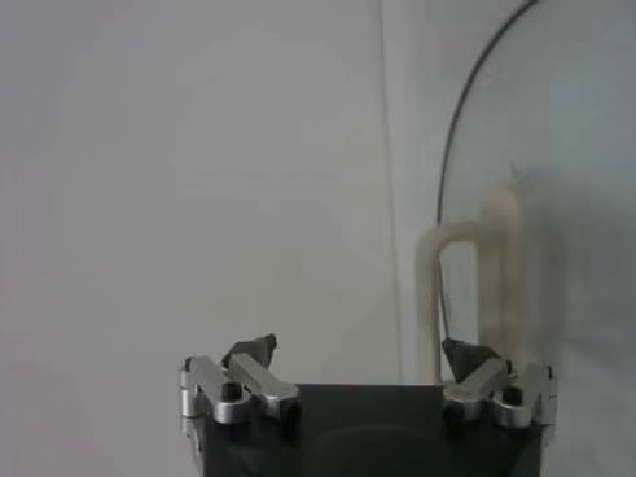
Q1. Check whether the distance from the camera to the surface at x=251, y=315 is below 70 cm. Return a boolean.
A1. true

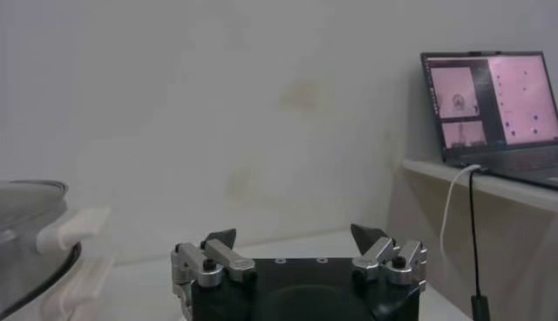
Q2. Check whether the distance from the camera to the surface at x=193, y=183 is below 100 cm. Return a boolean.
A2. true

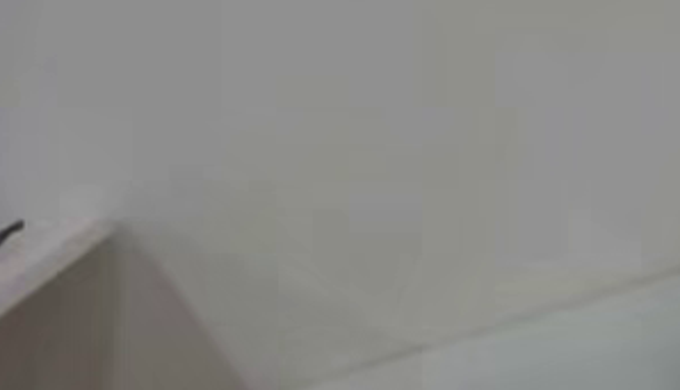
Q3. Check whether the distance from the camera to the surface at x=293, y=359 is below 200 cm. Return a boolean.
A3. true

